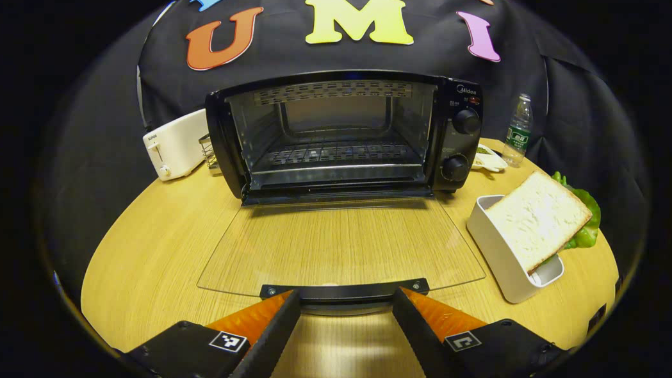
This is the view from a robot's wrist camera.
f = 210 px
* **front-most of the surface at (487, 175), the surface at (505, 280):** surface at (505, 280)
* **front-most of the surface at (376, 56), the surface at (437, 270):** surface at (437, 270)
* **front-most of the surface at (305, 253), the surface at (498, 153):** surface at (305, 253)
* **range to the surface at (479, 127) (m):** 0.182
